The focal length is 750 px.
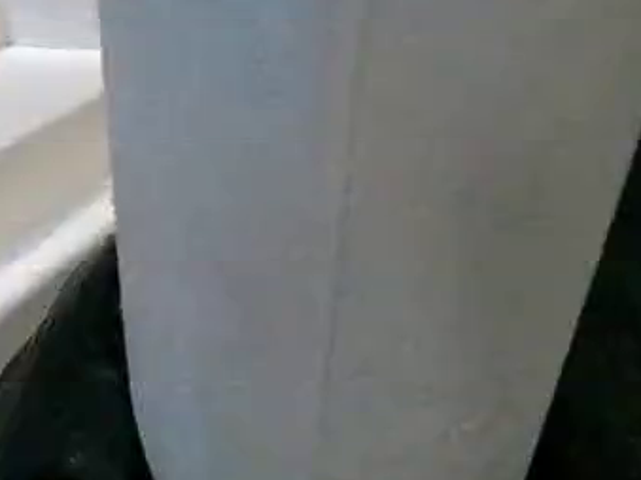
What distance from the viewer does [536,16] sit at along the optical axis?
0.046m

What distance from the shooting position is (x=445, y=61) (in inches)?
1.86

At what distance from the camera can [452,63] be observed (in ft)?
0.155

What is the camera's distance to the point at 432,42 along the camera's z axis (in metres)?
0.047

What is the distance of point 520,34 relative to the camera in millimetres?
47

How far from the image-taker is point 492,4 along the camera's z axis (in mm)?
46

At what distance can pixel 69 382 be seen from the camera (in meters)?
0.070

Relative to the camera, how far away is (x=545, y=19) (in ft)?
0.153

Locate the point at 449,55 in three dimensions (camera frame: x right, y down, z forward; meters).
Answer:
(0.008, -0.012, 0.047)

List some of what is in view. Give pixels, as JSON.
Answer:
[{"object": "leg", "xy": [403, 163]}]
